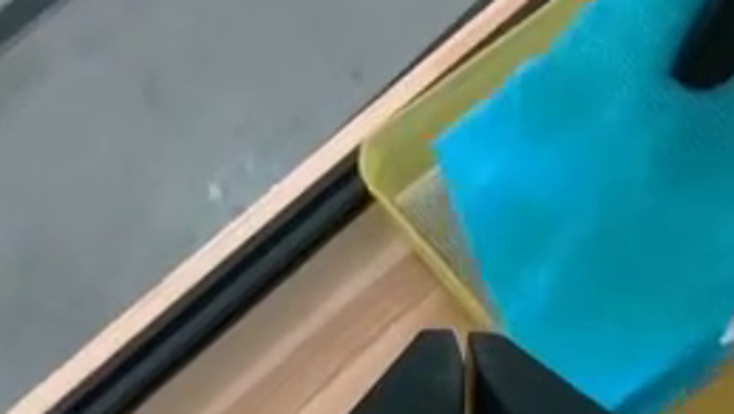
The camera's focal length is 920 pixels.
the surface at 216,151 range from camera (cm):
146.0
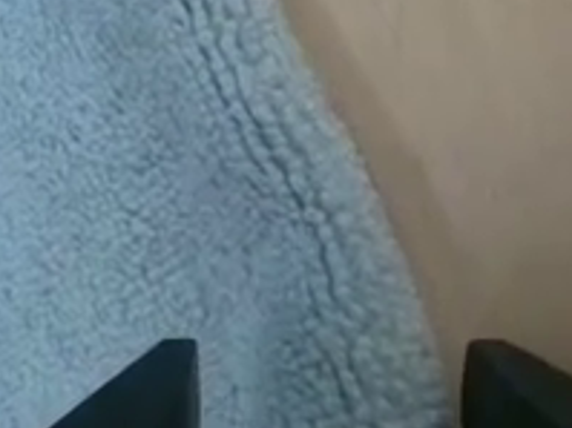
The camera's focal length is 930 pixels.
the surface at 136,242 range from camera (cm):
12.9
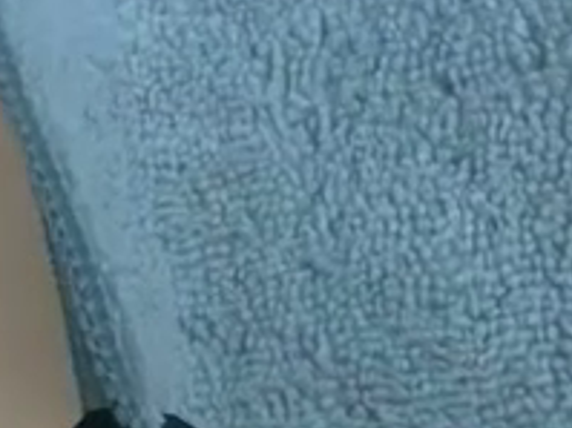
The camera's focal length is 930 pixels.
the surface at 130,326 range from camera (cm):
14.6
